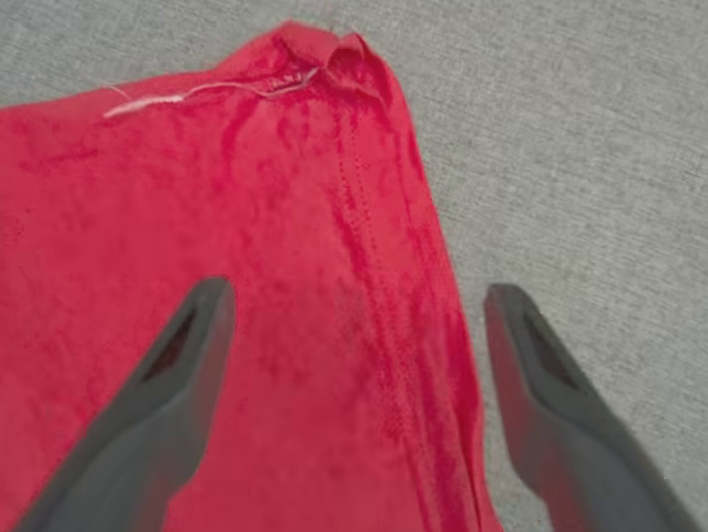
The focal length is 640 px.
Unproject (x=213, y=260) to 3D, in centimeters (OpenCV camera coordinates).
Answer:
(-4.0, -0.2, 17.9)

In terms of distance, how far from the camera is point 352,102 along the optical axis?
0.186 meters

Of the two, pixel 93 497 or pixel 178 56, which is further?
pixel 178 56

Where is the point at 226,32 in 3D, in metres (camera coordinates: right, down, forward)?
(-0.039, -0.072, 0.191)

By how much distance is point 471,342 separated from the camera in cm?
17.9

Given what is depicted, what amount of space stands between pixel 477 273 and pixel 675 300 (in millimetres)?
58

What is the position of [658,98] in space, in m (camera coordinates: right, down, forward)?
(0.090, -0.050, 0.189)

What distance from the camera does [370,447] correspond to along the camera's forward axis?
0.586 ft

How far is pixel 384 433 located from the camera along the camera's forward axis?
17.9 centimetres

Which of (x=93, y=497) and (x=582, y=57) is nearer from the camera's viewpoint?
(x=93, y=497)

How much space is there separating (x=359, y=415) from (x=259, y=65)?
0.107 meters

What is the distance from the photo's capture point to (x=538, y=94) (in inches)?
7.40

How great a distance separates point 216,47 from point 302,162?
4.8 cm

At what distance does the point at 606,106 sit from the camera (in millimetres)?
188

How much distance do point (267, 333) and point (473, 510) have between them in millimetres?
74

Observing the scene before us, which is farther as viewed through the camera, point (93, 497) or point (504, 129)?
point (504, 129)

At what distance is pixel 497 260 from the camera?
0.604ft

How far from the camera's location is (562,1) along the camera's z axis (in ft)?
0.623

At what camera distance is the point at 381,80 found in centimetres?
18.8

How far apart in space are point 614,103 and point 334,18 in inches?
3.44

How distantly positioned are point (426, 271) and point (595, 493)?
0.367 feet
